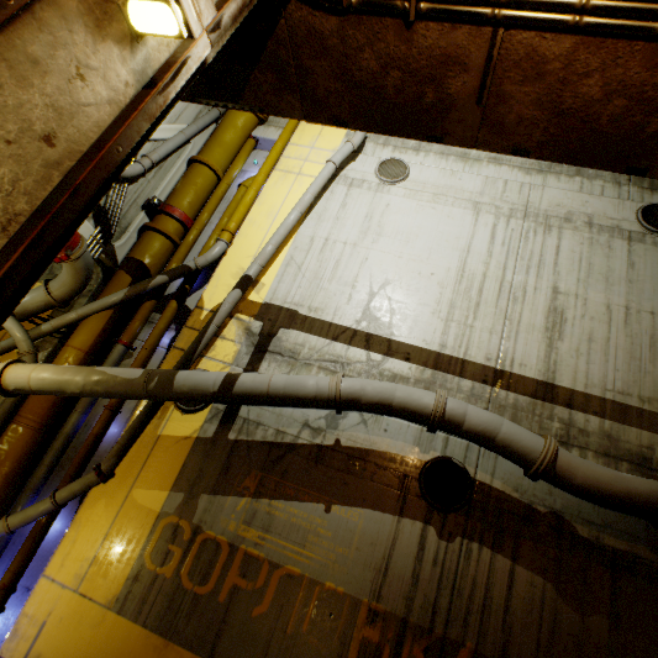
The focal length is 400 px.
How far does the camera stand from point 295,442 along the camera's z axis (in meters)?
6.83

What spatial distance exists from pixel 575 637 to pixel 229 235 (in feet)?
29.0

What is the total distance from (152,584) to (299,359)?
4.11 meters

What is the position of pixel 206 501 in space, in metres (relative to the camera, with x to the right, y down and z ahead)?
(-1.98, 2.81, 6.61)

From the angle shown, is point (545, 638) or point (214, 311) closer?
point (545, 638)

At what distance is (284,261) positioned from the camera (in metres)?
8.52

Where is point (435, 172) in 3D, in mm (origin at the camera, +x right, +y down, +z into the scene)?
(2514, -3700, 9115)

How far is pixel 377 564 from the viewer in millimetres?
5916

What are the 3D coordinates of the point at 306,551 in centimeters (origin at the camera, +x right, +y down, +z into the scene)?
(-32, 337, 612)

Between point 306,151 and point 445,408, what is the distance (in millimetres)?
7445

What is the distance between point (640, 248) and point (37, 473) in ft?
39.6

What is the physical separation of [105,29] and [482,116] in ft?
11.5

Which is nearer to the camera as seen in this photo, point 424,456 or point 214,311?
point 424,456

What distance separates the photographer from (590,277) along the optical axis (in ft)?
24.5

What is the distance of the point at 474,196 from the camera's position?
8661 mm

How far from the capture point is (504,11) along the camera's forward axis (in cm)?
297

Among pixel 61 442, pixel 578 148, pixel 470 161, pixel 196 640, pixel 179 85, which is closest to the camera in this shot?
pixel 179 85

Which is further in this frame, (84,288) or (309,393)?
(84,288)

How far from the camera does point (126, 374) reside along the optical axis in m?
6.42

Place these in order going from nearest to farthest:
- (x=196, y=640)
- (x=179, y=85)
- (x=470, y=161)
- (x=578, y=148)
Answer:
(x=179, y=85) < (x=578, y=148) < (x=196, y=640) < (x=470, y=161)

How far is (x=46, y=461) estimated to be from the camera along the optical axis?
23.9ft

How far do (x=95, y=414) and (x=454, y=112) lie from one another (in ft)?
26.7

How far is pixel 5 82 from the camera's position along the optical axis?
116cm
